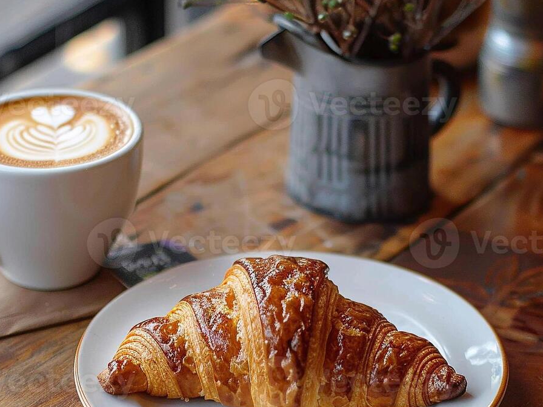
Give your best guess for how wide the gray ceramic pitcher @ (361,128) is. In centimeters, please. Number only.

11.5

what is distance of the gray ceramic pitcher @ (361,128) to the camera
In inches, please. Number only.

29.7

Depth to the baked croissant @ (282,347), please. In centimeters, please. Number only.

60.0

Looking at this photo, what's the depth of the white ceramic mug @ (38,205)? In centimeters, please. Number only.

67.8

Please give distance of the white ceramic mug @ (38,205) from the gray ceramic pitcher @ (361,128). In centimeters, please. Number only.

19.9

